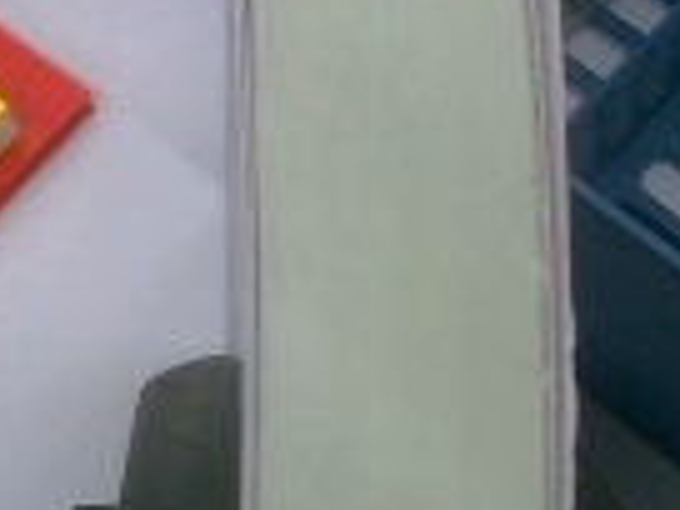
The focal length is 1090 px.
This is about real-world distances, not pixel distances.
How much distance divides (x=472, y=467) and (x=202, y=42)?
0.329m

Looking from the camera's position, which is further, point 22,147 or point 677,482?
point 22,147

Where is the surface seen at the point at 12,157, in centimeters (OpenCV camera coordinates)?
(-10.8, -3.2, 35.1)

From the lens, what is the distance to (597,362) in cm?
31.9

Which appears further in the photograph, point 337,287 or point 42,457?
point 42,457

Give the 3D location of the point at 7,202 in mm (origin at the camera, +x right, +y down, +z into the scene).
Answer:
(-110, -17, 354)

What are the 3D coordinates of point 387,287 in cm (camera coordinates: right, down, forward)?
(0.3, 0.2, 7.4)

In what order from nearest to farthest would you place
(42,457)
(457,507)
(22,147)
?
(457,507) < (42,457) < (22,147)

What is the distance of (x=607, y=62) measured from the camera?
0.387 m

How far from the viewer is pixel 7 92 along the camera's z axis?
0.361m

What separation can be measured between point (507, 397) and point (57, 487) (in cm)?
27.0

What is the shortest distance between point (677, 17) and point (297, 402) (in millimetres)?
243

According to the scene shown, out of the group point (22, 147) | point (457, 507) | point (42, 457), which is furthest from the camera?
point (22, 147)

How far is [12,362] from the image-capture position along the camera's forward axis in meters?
0.333

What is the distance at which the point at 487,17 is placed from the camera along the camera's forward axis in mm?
78

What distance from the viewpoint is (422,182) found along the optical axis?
0.248 feet

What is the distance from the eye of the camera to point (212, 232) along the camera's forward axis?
13.95 inches

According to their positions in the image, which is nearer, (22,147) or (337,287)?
(337,287)

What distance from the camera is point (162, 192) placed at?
35.9 cm

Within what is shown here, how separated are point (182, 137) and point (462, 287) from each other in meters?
0.303

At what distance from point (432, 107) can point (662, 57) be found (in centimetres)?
25.8

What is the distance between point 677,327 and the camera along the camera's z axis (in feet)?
0.908
